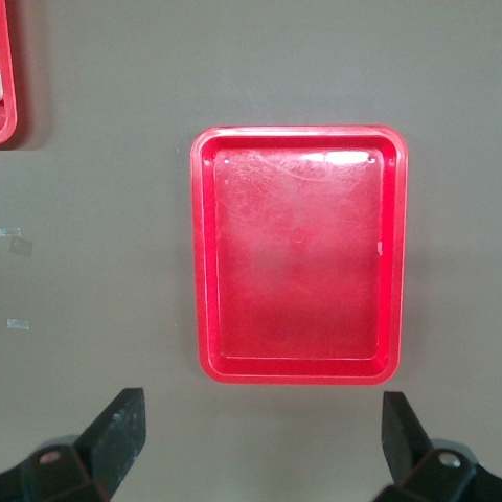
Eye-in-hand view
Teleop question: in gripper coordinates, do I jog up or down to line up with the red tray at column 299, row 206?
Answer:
up
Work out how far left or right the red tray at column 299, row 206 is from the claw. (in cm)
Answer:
right 2.1 cm
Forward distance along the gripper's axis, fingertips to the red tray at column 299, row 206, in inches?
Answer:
around 14.8 in
